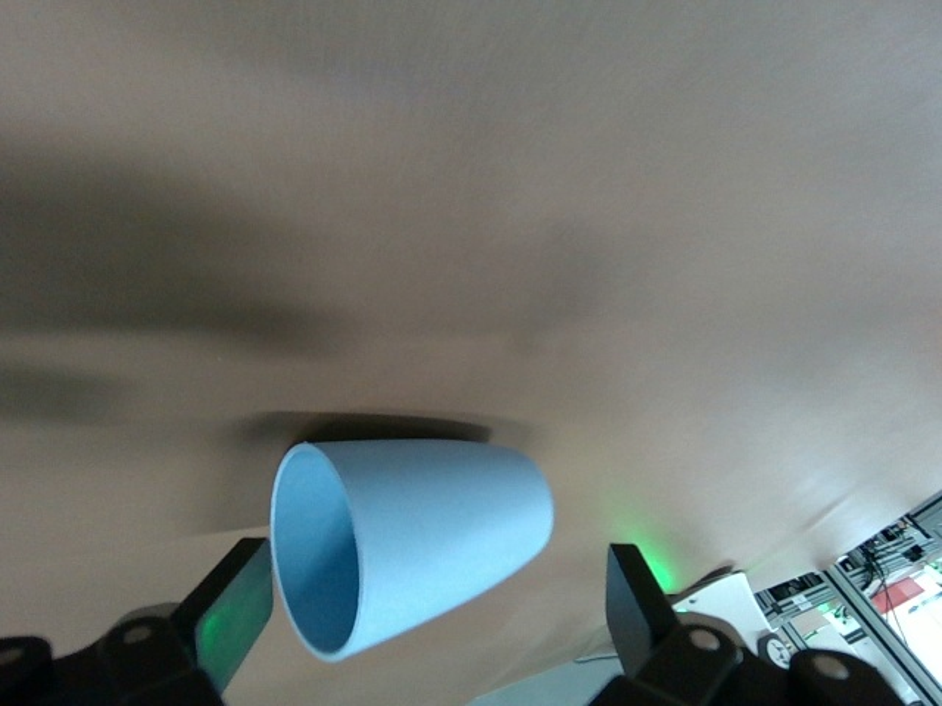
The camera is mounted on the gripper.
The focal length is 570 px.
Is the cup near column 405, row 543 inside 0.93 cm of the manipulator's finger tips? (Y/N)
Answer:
N
